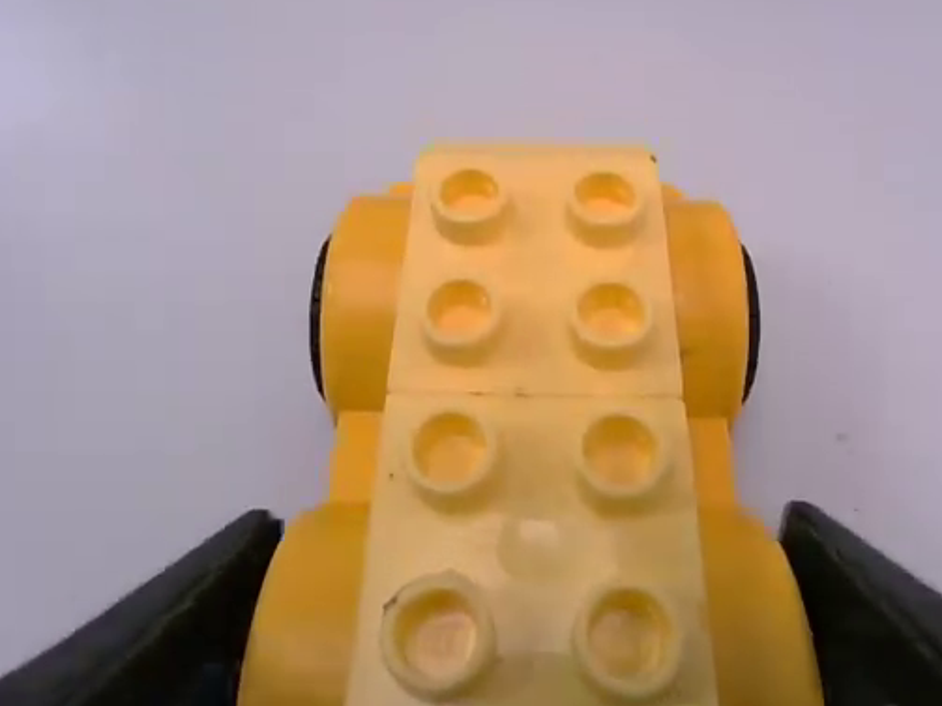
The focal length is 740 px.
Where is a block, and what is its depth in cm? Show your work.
Pixel: (534, 281)
Endpoints: (403, 269), (669, 273)
Span in pixels = √((669 - 403)² + (273 - 269)²) = 266 px
Real span ≈ 3.1 cm
Depth = focal length · real span / span in pixels = 740 · 3.1 / 266 = 8.6 cm
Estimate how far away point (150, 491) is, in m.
0.11
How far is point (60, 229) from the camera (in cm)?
14.2
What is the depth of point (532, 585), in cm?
6.6
